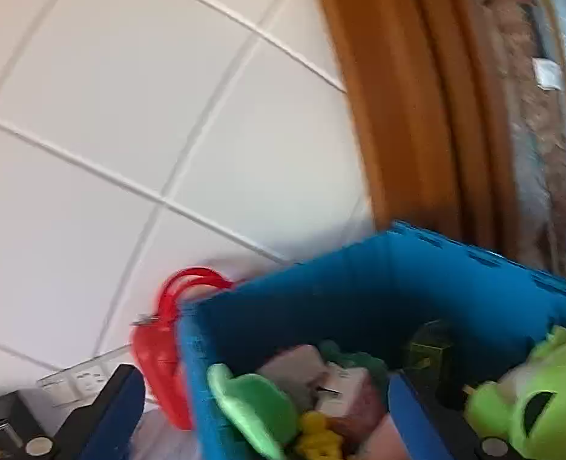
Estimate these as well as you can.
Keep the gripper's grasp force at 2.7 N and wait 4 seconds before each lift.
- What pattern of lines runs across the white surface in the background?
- Thin straight lines cross it, dividing it into large panels like tiles.
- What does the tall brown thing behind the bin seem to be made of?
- Wood or a wood-like material
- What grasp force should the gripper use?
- 2.7 N
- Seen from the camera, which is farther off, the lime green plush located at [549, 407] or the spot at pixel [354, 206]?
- the spot at pixel [354, 206]
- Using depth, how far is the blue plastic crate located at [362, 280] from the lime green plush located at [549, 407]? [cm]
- ~44.1 centimetres
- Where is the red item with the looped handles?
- It is next to the left side of the blue bin, in front of the white surface.
